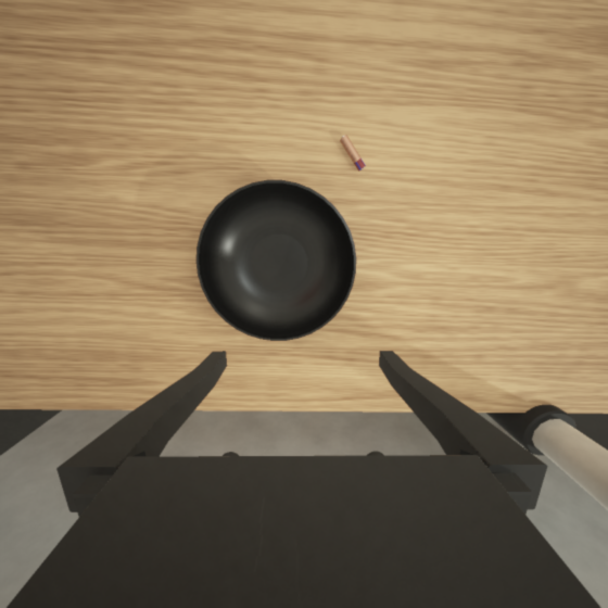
**depth from camera for the bowl at (276,260)
Use cm. Round it.**
35

**depth from camera for the battery at (352,152)
Use cm. Round it.**
31

**depth from camera for the surface at (339,453)
Use cm. Round it.**
66

